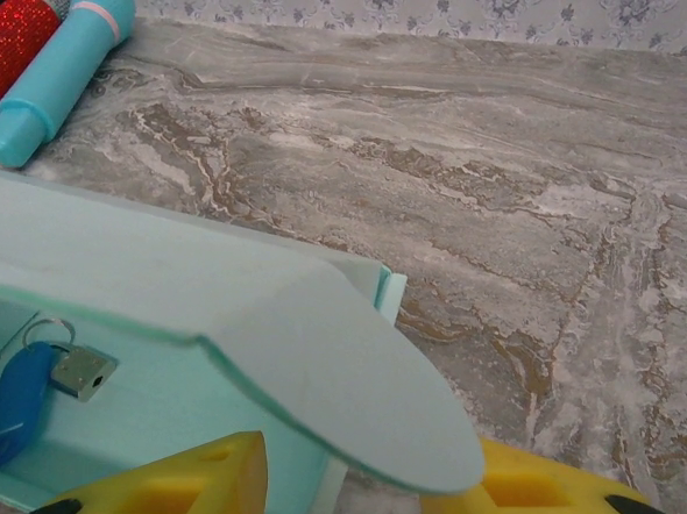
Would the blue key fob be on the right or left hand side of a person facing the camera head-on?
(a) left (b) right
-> b
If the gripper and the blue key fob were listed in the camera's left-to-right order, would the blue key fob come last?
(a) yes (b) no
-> b
